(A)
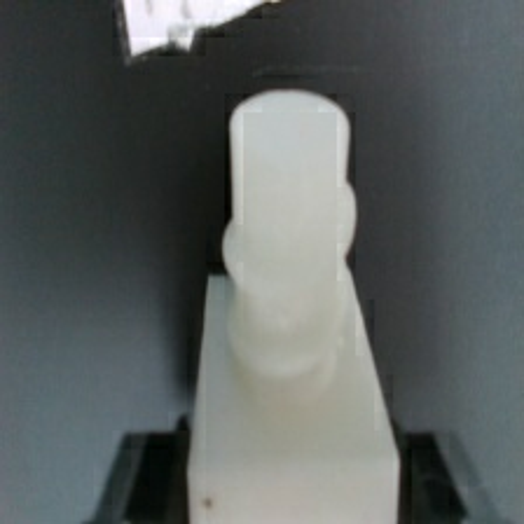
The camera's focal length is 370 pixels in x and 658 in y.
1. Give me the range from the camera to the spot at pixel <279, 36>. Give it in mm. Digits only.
90
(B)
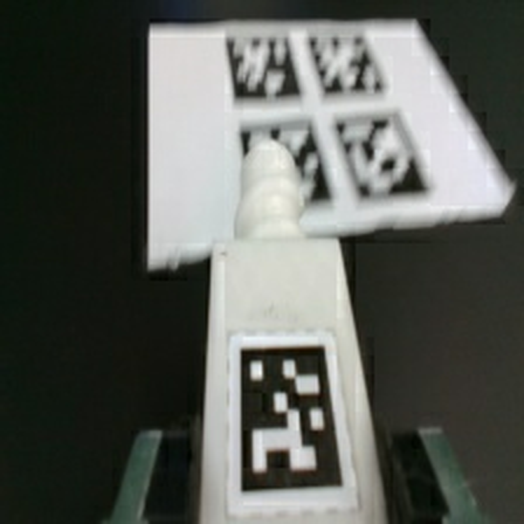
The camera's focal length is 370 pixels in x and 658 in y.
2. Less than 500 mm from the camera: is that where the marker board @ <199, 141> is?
yes
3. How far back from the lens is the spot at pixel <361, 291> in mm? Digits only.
180
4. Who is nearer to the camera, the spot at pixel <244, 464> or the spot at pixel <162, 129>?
spot at pixel <244, 464>
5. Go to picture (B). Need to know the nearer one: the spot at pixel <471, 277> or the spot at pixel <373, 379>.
spot at pixel <373, 379>
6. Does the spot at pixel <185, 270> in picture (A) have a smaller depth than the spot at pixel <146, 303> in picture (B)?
yes
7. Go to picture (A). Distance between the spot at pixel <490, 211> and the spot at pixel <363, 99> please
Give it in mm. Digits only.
39
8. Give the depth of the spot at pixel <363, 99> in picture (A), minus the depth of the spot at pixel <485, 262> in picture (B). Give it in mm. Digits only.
-104
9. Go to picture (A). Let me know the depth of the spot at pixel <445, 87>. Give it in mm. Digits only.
93
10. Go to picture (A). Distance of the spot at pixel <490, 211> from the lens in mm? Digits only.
98
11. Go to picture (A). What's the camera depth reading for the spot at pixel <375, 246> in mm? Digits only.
98
